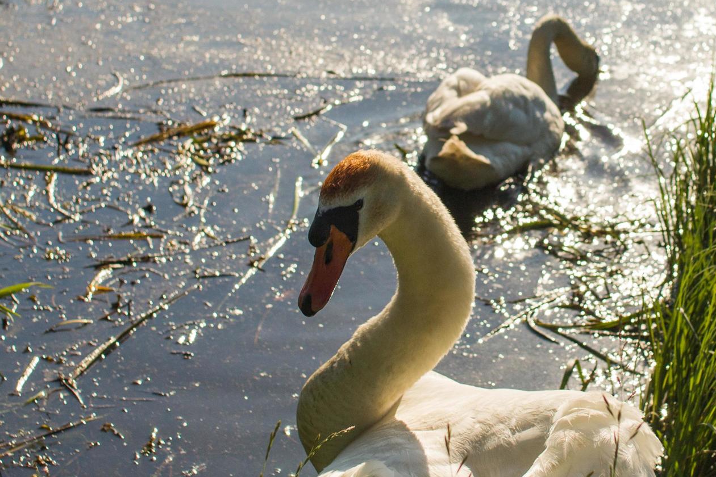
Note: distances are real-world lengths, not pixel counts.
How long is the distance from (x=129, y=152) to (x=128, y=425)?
6.79ft

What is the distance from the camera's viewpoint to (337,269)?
3.56 meters

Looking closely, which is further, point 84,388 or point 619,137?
point 619,137

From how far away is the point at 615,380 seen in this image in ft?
14.8

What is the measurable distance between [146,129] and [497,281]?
2.12m

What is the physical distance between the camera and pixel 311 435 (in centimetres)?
369

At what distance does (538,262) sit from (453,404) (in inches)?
80.6

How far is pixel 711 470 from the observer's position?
12.3 feet

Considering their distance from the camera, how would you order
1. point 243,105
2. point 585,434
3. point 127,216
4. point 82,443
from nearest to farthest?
point 585,434 → point 82,443 → point 127,216 → point 243,105

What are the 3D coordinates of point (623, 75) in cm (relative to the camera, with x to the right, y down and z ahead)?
(150, -92, 719)

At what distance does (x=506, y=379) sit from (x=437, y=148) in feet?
5.70

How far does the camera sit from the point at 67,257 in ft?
18.0

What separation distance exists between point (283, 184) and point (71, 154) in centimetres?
103

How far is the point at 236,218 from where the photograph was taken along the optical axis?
19.0 ft

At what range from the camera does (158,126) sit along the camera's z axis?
6.56 m

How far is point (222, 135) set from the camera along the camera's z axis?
254 inches

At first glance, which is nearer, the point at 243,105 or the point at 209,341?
the point at 209,341

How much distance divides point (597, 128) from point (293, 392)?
9.07ft

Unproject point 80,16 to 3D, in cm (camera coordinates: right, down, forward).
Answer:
(-165, -134, 793)

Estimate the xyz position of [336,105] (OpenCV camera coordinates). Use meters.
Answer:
(-0.11, -0.70, 6.81)

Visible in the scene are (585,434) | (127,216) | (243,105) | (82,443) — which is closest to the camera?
(585,434)

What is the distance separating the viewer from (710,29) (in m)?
7.50

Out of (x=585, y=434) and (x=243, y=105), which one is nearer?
(x=585, y=434)
